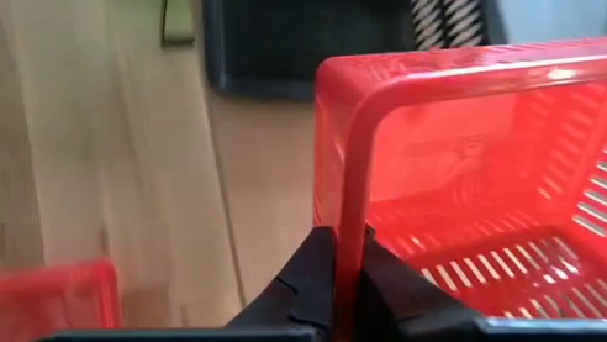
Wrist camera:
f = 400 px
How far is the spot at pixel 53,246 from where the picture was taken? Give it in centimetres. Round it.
Approx. 29 centimeters
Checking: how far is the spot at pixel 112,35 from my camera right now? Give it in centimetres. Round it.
Approx. 33 centimeters
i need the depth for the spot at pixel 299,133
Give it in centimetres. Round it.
Approx. 39 centimeters
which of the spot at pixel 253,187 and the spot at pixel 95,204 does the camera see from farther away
The spot at pixel 253,187
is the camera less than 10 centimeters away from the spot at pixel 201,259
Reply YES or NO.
NO
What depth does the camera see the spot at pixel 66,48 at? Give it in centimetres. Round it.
Approx. 32 centimeters
